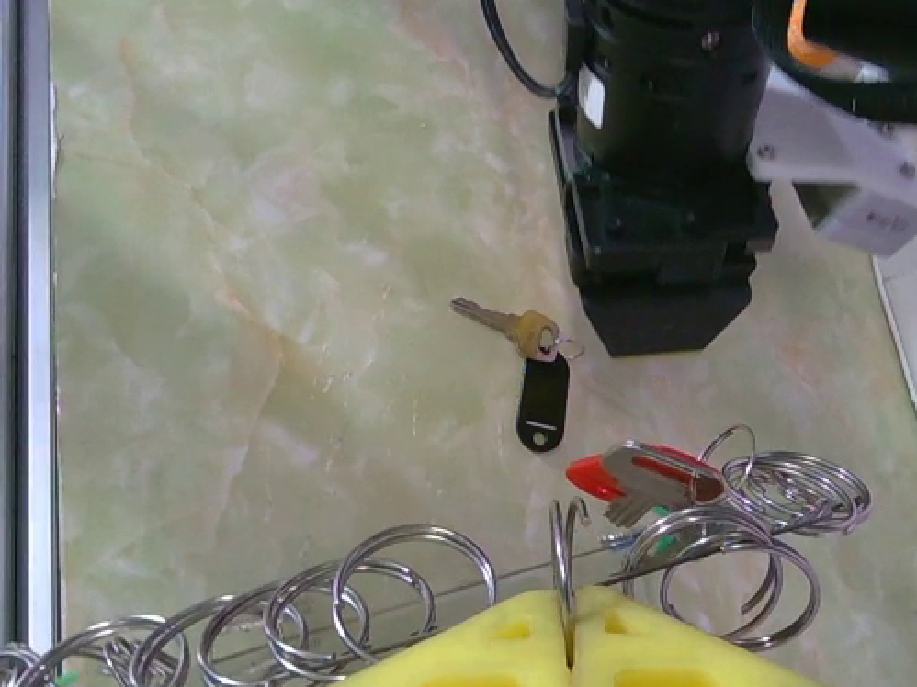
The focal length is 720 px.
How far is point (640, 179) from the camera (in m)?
0.22
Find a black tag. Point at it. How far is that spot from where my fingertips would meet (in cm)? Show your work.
Where the fingertips would meet: pixel (568, 625), depth ≈ 9.3 cm
Black tag: pixel (546, 379), depth ≈ 32.6 cm
Ahead = object depth - fingertip depth = 32.6 - 9.3 = 23.3 cm
Right of the fingertips ≈ -0.5 cm
Down from the fingertips ≈ -2.1 cm
Straight-line distance = √(ahead² + right² + down²) = √(23.3² + (-0.5)² + (-2.1)²) = 23.4 cm
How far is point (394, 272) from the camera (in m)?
0.31
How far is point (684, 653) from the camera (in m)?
0.07
